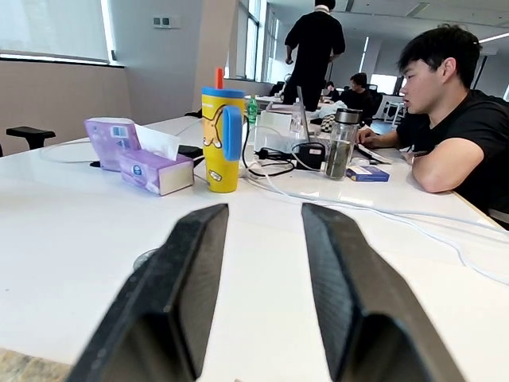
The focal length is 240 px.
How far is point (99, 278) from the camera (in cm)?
27.0
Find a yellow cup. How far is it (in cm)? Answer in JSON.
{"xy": [223, 103], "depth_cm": 43.2}
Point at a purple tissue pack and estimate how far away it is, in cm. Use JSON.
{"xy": [149, 171], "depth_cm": 46.5}
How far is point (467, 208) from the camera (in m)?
0.570
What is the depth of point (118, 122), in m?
0.511
